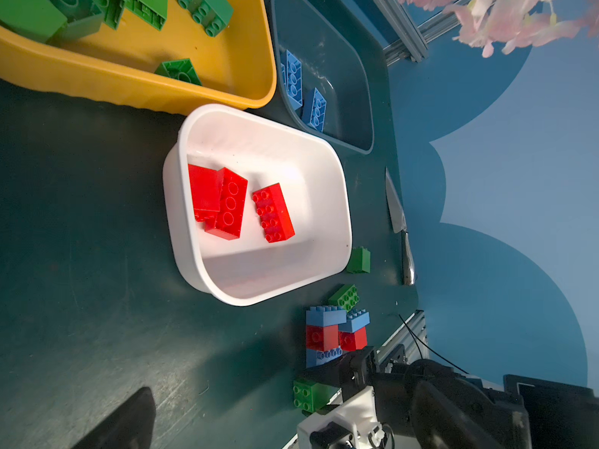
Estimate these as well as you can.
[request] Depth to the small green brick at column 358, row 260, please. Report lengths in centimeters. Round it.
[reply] 47
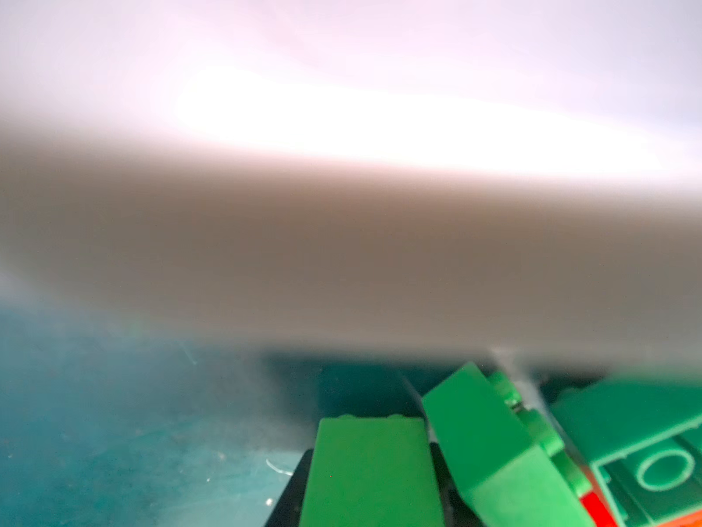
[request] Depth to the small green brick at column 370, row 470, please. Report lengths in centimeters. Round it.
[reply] 7
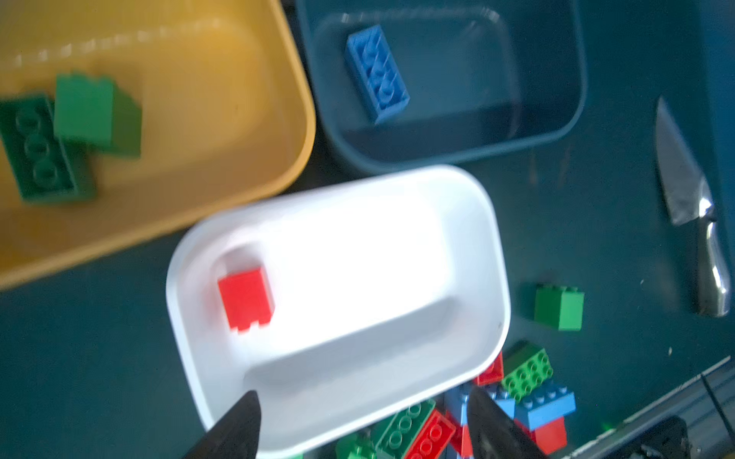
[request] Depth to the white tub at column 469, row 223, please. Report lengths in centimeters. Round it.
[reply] 22
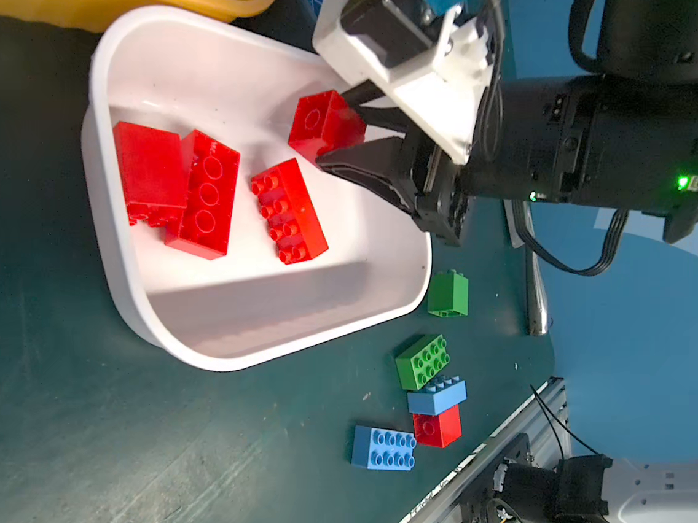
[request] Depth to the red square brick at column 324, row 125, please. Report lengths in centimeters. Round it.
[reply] 26
